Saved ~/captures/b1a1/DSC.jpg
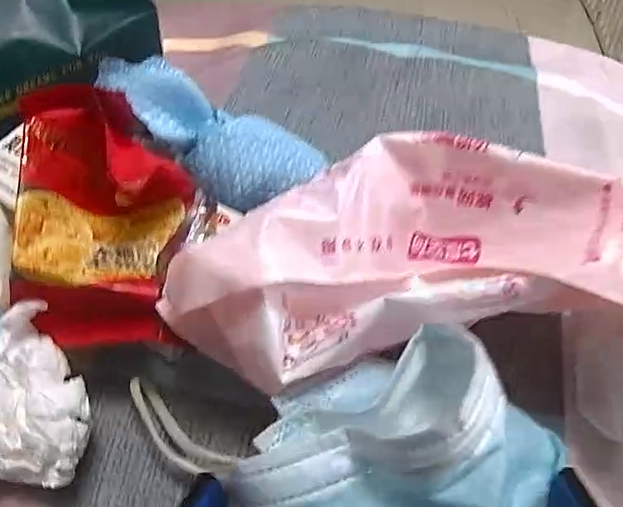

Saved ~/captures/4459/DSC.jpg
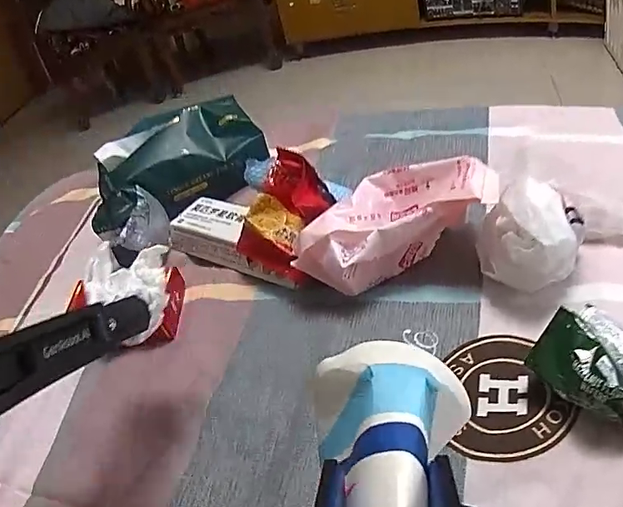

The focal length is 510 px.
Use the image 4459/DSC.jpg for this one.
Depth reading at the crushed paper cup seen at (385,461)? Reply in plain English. Its depth is about 10.5cm.
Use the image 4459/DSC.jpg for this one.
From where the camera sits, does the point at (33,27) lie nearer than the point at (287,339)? no
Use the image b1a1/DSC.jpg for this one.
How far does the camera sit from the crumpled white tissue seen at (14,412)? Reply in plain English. It's 12.0cm away.
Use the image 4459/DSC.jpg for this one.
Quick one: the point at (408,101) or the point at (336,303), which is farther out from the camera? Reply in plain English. The point at (408,101) is deeper.
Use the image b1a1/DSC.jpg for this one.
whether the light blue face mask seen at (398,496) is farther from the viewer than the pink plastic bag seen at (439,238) no
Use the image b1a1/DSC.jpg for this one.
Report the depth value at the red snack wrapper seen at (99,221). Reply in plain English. Around 14.6cm.
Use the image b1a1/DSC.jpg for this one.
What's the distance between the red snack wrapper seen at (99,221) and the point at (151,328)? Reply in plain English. Around 3.8cm, point to point.
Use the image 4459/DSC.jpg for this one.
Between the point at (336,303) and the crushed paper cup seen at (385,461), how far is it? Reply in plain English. 22.6cm
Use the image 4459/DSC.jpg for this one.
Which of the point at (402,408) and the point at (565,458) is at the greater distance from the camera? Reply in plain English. The point at (565,458) is further.
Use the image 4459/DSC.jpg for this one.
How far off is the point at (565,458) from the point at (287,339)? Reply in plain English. Close to 18.1cm.
